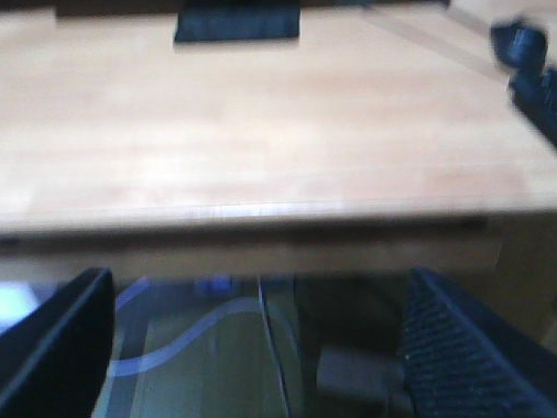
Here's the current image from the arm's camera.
What's the depth to pixel (86,21)? A rough figure will do. It's about 779 millimeters away.
Relative to pixel (172,121), how far back does pixel (243,46) sit? A rough figure will do. 108 millimeters, approximately.
Are the camera and pixel (250,48) separated by more than 400 millimeters? Answer yes or no. yes
Of pixel (100,47) and pixel (232,331), which has the smaller depth? It looks like pixel (100,47) is nearer.
Range to pixel (375,254)? A rough figure will do. Close to 561 millimeters.
what's the real distance pixel (232,331) to pixel (172,121)
A rough figure will do. Just about 730 millimeters.
